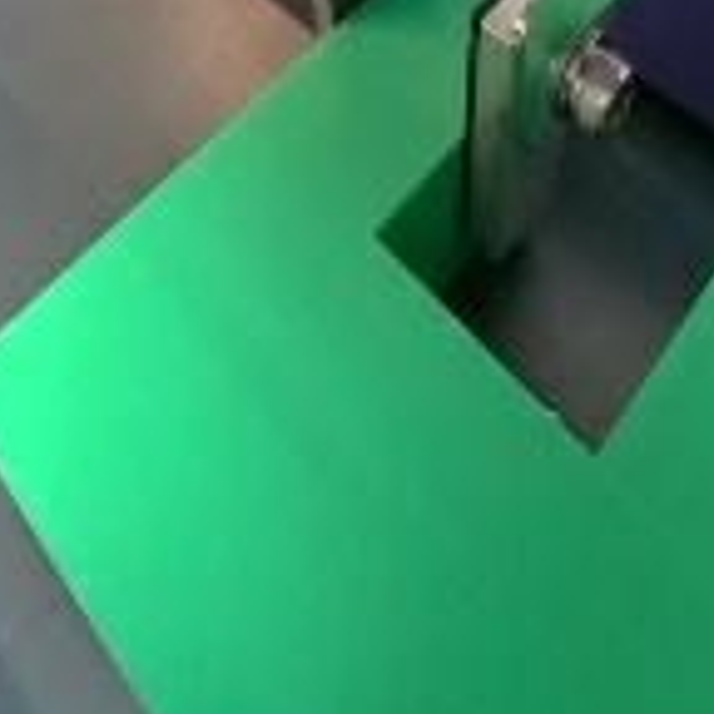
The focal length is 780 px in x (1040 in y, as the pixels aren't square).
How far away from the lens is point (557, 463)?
0.102 meters

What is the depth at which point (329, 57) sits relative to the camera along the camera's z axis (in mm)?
137

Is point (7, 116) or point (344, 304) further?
point (7, 116)

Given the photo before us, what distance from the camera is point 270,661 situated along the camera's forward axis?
9.6 centimetres

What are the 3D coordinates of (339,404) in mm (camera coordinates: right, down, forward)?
(-2, 5, 109)

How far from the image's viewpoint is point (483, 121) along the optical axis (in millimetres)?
123

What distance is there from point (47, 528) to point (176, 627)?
0.069 ft

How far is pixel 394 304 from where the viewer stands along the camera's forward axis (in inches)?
4.50

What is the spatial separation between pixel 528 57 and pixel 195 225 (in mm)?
55

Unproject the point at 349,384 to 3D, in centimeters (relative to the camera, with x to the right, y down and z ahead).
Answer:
(-0.1, 0.3, 11.0)

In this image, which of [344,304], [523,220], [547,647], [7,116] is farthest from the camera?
[7,116]

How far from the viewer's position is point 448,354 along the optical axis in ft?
0.360

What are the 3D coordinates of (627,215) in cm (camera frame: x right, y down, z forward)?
(5.5, -2.2, 15.4)

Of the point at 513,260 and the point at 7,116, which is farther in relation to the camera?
the point at 7,116

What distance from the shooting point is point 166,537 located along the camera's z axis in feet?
0.337

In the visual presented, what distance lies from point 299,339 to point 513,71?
43 mm

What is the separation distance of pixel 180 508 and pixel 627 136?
112 mm

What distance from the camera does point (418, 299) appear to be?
0.374ft

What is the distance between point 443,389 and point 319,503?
0.068 feet

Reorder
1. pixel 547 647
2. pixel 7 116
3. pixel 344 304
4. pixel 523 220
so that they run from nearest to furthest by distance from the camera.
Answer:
pixel 547 647
pixel 344 304
pixel 523 220
pixel 7 116

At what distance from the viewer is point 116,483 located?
10.6cm

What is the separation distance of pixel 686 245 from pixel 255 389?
0.302 feet

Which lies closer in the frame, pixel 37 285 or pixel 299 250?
pixel 299 250
